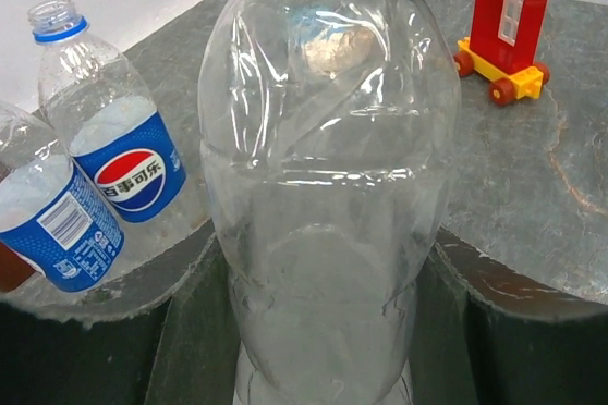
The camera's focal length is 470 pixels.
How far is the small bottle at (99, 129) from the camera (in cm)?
30.4
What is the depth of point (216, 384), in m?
0.092
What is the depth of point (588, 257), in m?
0.361
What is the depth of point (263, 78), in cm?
8.5
